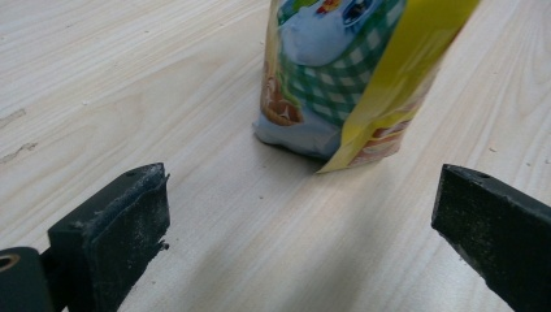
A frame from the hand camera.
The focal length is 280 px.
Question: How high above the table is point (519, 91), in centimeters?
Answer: 0.0

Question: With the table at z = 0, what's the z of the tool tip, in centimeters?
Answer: 2.6

